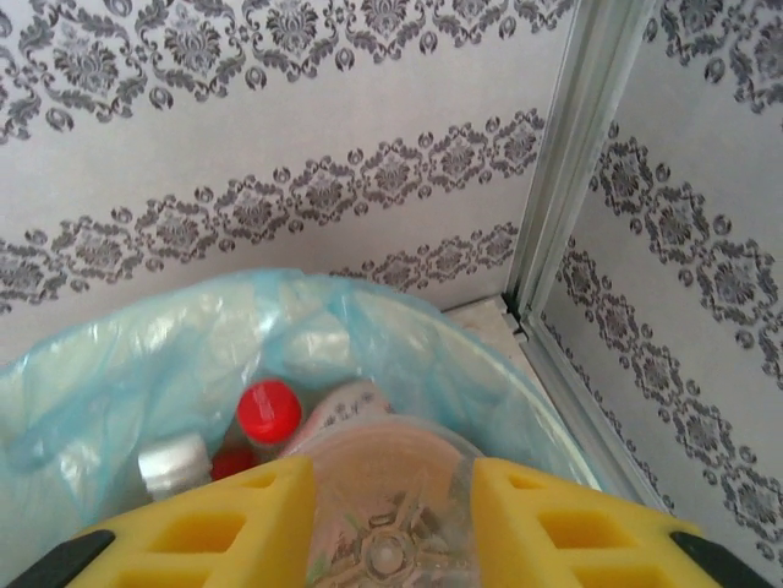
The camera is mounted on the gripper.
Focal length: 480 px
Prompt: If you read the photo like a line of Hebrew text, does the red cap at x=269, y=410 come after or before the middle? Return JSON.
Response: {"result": "after"}

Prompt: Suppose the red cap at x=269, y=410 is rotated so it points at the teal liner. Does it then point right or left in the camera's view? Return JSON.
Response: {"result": "right"}

